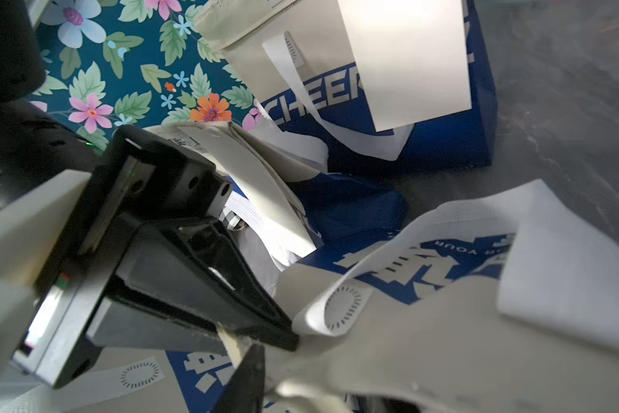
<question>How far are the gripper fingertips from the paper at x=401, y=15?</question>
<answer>About 7.4 inches</answer>
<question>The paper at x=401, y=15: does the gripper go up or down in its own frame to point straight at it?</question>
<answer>Up</answer>
